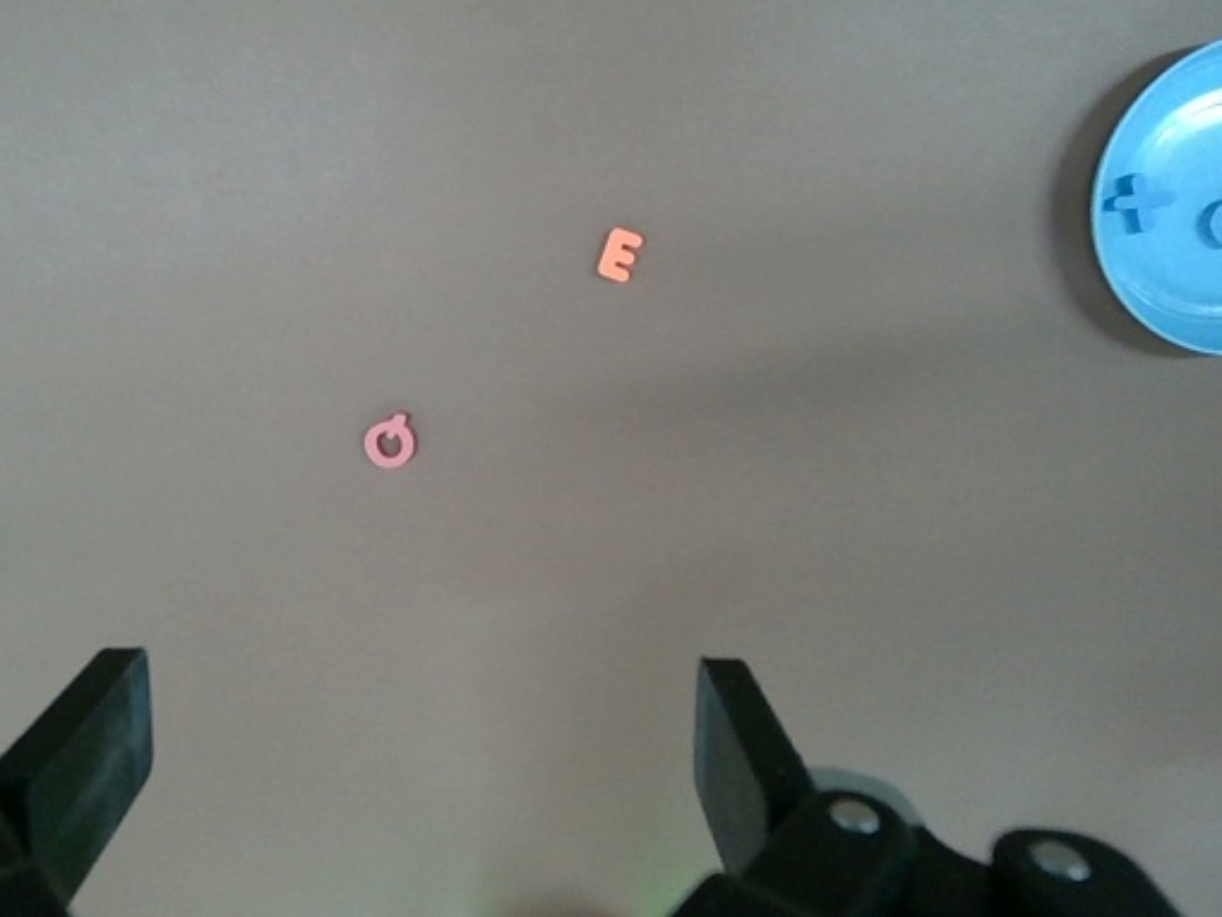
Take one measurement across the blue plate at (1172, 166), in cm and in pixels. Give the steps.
Real size ~ 16.6 cm
Edges: (1167, 70), (1167, 339)
Apparent size = 339 - 70 = 269 px
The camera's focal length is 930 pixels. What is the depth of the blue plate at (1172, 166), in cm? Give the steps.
Depth = focal length * real size / apparent size = 930 * 16.6 / 269 = 57.4 cm
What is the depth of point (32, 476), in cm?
64.6
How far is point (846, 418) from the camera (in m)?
0.624
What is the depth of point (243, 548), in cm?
65.1
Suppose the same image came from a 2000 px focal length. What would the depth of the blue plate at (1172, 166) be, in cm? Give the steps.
Depth = focal length * real size / apparent size = 2000 * 16.6 / 269 = 123.4 cm
